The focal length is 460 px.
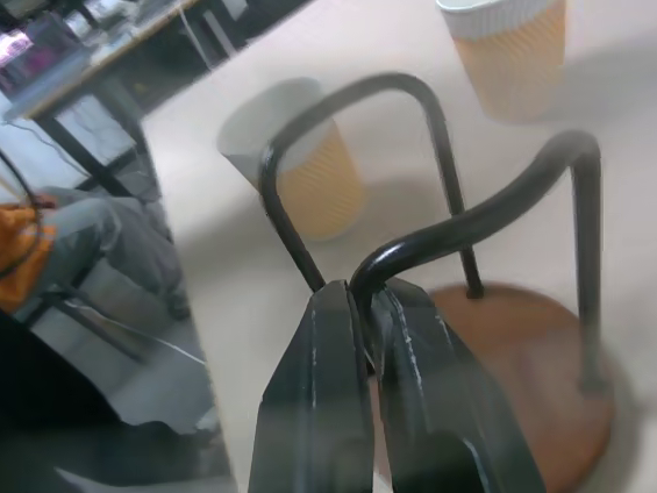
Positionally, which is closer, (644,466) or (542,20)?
(644,466)

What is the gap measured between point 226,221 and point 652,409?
12.13 inches

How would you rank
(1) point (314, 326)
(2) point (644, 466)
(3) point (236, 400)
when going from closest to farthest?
(1) point (314, 326) < (2) point (644, 466) < (3) point (236, 400)

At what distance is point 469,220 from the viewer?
8.6 centimetres

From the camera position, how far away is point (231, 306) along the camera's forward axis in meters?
0.309

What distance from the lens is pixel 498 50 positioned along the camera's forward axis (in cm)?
26.7

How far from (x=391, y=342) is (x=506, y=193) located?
39mm

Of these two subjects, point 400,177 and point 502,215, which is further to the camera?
point 400,177

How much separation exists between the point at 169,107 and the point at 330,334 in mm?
645

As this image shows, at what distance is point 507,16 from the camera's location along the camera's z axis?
0.827ft

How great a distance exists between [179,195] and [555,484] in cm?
39.5

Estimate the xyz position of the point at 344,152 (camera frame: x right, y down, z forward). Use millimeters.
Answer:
(10, -58, 287)

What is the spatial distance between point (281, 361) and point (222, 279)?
0.271 meters

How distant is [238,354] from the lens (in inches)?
10.95

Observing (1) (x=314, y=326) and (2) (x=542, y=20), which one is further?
(2) (x=542, y=20)

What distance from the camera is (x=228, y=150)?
27.5cm

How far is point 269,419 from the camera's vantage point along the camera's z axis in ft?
0.207

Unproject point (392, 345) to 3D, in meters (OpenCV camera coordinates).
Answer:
(0.010, 0.016, 0.074)

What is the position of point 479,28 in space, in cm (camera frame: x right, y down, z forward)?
(8.4, -12.1, 25.7)

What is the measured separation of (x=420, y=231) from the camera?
3.43 inches

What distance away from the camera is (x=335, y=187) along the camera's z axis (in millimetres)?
283

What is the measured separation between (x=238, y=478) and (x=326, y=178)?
0.559 ft

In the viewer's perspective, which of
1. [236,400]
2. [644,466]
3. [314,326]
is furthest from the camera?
[236,400]
